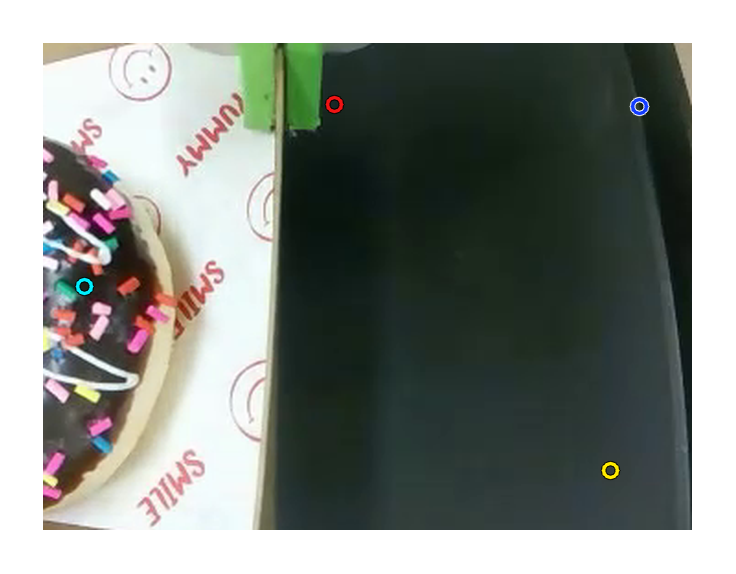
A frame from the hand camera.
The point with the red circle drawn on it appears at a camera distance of 22 centimetres.
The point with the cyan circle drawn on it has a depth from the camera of 11 centimetres.
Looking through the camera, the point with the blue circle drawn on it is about 20 centimetres away.
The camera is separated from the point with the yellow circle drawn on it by 18 centimetres.
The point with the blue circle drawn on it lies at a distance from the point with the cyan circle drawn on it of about 17 centimetres.
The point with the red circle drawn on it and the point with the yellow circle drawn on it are 14 centimetres apart.
